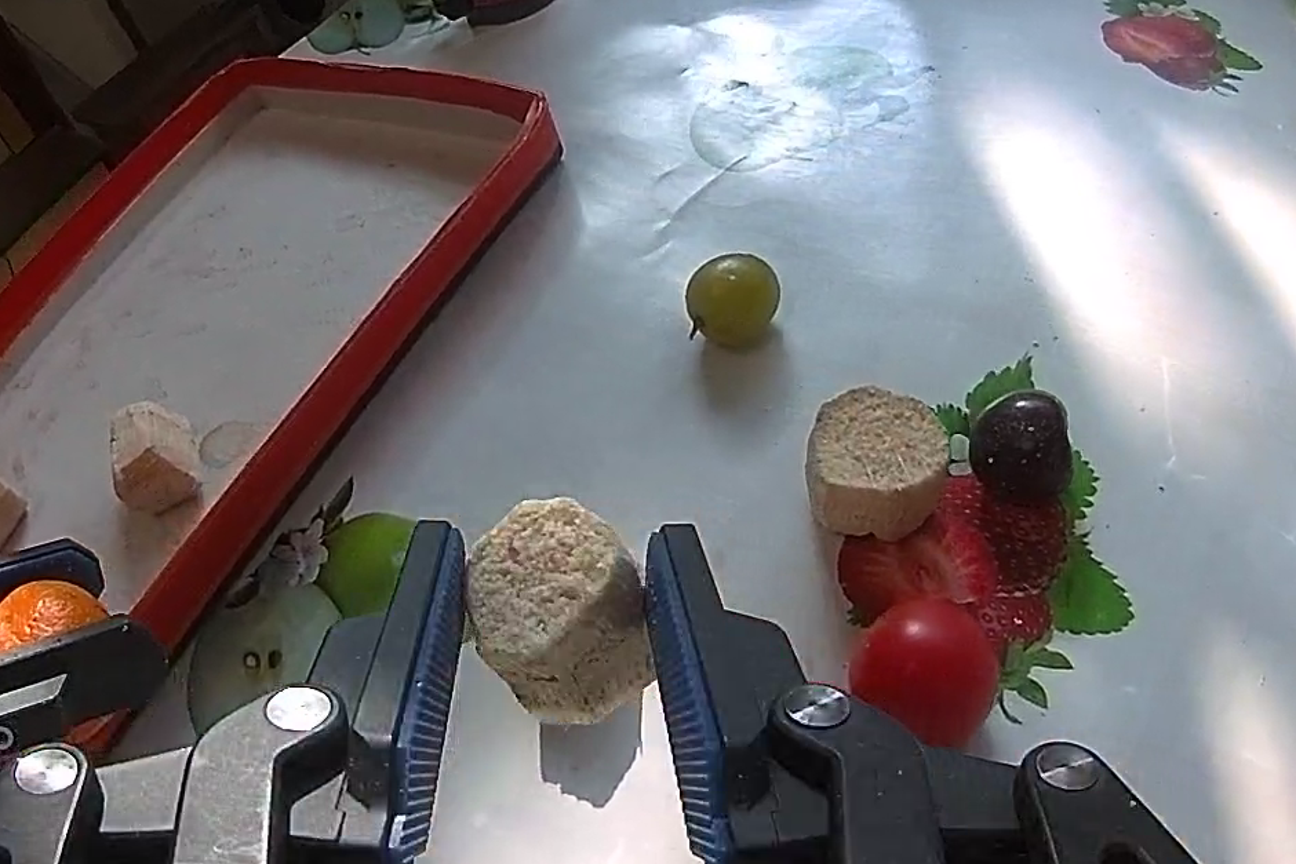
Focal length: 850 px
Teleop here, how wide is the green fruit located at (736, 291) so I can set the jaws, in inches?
roughly 1.0 inches

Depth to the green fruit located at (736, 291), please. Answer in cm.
Looks like 23.4 centimeters.

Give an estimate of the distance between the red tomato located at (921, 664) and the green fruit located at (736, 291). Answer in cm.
They're about 11.9 centimeters apart.

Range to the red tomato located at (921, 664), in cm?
I'd estimate 14.6 centimeters.

